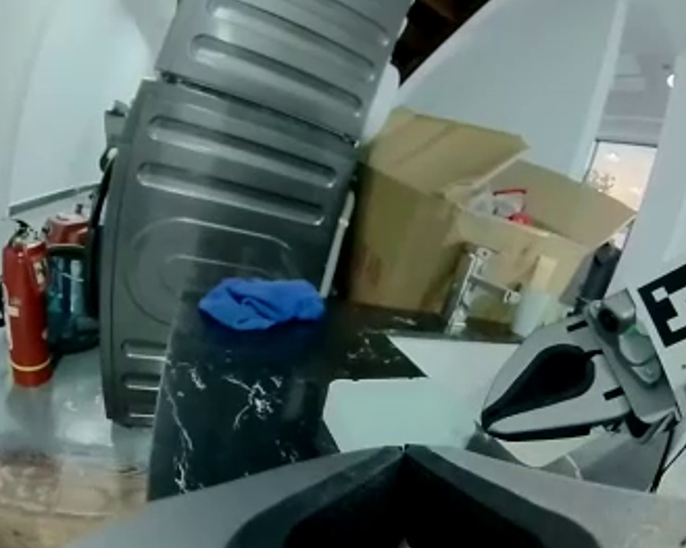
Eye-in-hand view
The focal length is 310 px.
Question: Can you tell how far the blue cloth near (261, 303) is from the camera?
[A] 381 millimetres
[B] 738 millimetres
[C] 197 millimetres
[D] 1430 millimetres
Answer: [A]

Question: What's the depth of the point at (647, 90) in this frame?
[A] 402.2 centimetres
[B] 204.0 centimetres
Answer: [B]

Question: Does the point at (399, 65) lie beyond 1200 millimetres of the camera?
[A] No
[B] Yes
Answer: [B]

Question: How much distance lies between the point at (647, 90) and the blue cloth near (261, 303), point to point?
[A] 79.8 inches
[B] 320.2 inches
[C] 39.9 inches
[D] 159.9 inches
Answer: [D]

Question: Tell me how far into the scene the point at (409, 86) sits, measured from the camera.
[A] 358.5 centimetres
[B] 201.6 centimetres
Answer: [B]

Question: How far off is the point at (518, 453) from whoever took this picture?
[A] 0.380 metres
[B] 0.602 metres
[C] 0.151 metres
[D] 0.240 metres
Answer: [D]

